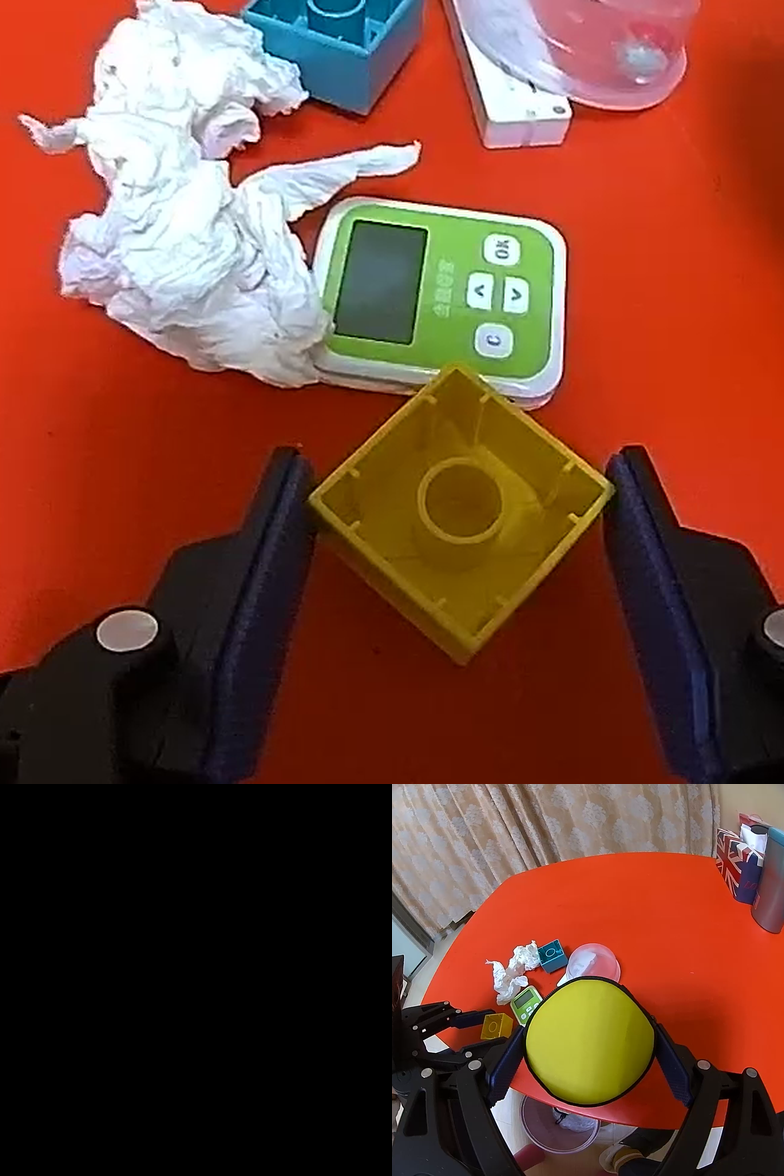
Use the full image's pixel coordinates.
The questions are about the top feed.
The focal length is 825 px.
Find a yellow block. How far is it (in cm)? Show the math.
Location: (461, 531)
Opposite edges: (378, 593), (534, 421)
Size in pixels = sqrt((534 - 378)^2 + (593 - 421)^2) = 232 px
Actual size: about 3.3 cm
Depth = focal length * actual size / size in pixels = 825 * 3.3 / 232 = 11.7 cm
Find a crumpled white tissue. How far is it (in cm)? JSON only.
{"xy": [183, 197], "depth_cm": 12.4}
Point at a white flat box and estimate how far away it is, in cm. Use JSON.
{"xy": [504, 90], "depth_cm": 18.0}
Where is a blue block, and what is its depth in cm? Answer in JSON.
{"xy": [334, 23], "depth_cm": 17.1}
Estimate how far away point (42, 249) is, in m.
0.154
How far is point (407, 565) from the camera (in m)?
0.109
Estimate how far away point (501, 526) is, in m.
0.113
